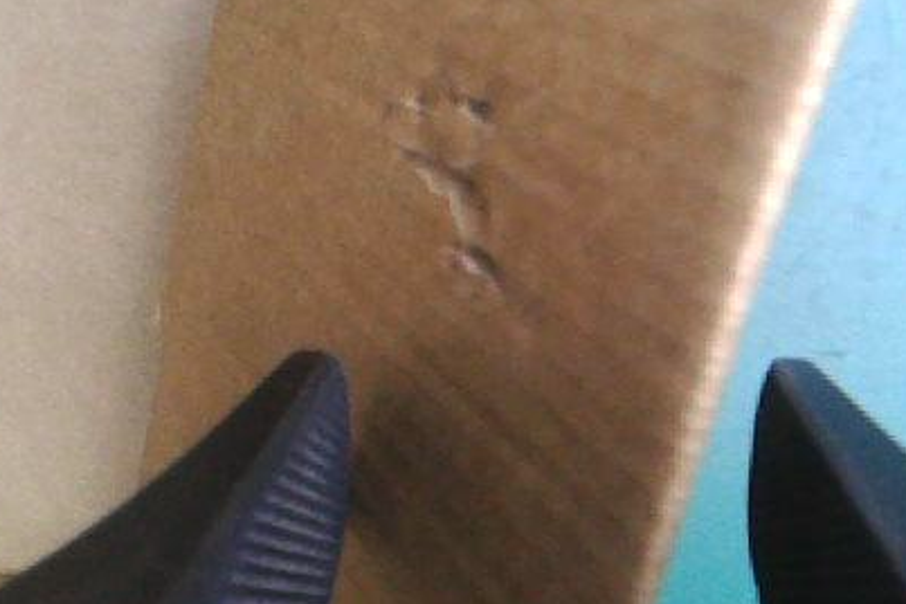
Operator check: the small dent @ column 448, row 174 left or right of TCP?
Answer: Left.
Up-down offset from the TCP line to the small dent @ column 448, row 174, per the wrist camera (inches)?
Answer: 1.1 inches up.
